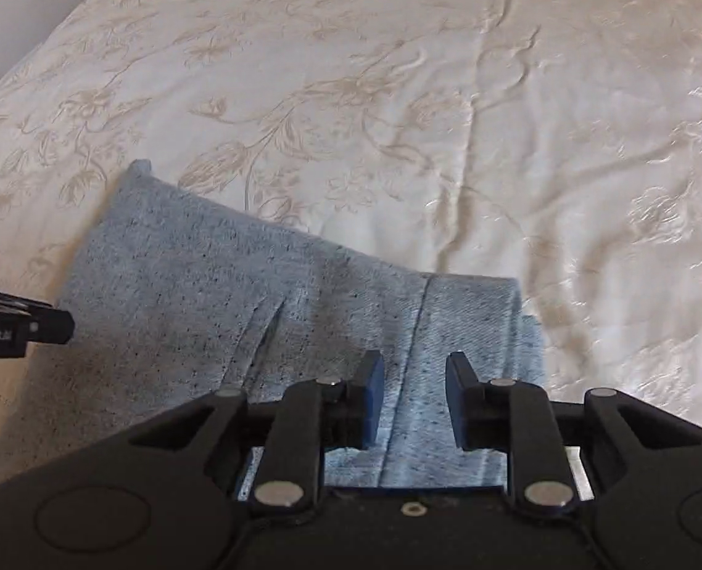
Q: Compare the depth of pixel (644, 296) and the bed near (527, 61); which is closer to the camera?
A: Pixel (644, 296) sits closer.
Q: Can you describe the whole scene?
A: A piece of blue-grey speckled fabric, apparently a folded garment, lies on a shiny cream cover with a floral pattern. A black two-fingered gripper reaches in from the bottom of the view, with its open fingers over the fabric. Part of another black device pokes in at the left edge.
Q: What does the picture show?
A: A black gripper is held open over a blue-grey speckled cloth item lying on a cream, floral-patterned cover.
